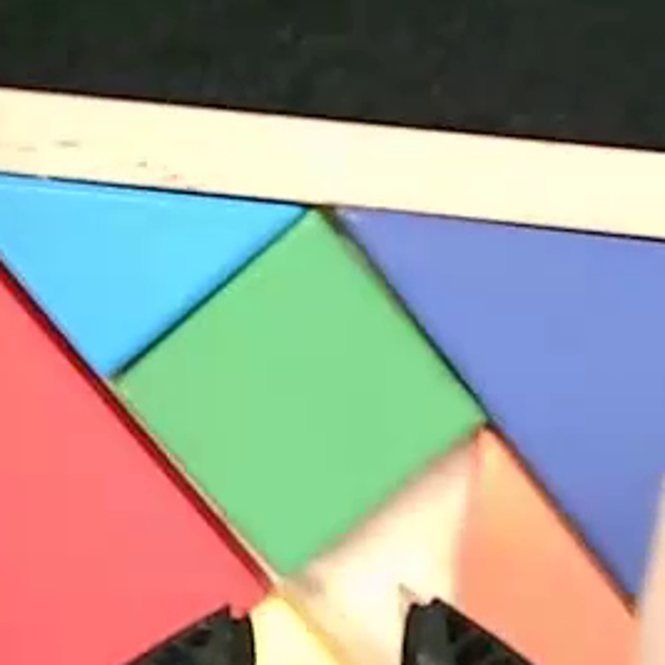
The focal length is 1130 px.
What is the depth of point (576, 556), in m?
0.164
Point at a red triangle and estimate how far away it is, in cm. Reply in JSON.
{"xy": [73, 551], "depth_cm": 16.3}
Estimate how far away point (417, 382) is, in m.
0.158
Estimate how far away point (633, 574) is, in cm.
16.5
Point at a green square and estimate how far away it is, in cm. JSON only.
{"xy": [300, 394], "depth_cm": 15.9}
